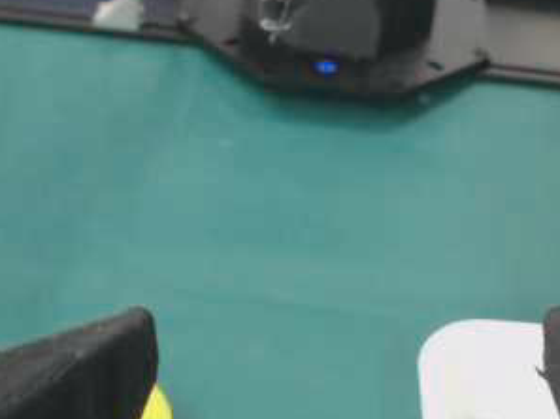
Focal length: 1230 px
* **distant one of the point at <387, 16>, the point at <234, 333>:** the point at <387, 16>
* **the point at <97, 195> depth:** 64.4 cm
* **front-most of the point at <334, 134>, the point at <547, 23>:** the point at <334, 134>
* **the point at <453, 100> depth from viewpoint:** 75.6 cm
